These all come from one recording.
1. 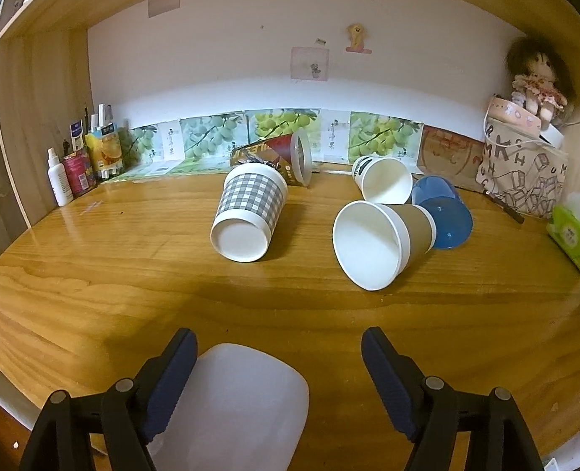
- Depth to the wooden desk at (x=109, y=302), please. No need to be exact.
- 19 cm
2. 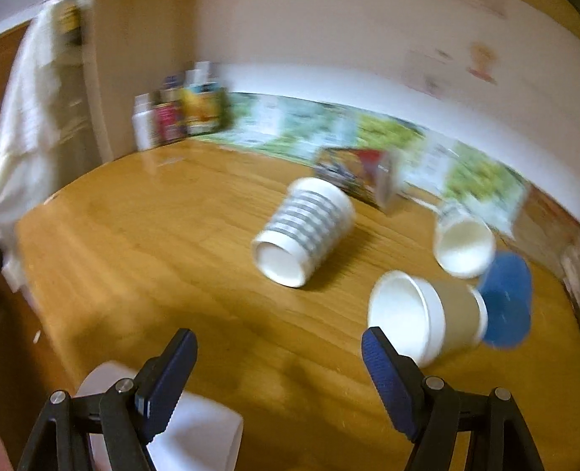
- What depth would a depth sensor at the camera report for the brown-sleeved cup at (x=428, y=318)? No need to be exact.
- 14 cm
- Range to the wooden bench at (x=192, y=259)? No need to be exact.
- 25 cm
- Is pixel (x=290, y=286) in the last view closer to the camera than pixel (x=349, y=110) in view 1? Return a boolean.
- true
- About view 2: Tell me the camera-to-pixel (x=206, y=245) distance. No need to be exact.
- 27 cm
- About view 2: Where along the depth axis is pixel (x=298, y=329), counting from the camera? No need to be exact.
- 20 cm
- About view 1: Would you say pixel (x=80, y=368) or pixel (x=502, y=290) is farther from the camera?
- pixel (x=502, y=290)
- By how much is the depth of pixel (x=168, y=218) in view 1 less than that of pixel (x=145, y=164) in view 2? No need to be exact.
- 13 cm
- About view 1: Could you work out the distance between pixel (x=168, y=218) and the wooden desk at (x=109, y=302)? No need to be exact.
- 15 cm
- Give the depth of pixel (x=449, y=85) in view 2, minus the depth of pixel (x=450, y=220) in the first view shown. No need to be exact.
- 8 cm
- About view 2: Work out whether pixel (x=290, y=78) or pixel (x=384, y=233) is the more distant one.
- pixel (x=290, y=78)
